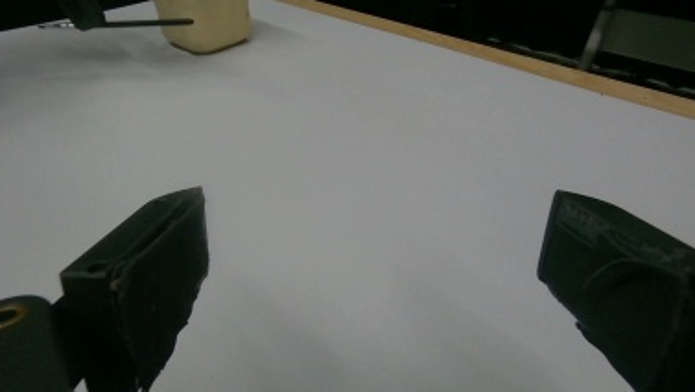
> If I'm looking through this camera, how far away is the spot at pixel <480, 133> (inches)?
Close to 12.6 in.
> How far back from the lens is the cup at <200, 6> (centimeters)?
Estimated at 39.4 cm.
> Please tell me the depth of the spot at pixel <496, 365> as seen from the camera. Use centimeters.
Around 17.6 cm.
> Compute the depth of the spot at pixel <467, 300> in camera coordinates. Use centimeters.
Estimated at 20.1 cm.
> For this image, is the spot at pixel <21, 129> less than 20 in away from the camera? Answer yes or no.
yes
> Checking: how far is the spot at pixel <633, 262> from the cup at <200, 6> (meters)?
The distance is about 0.430 m.
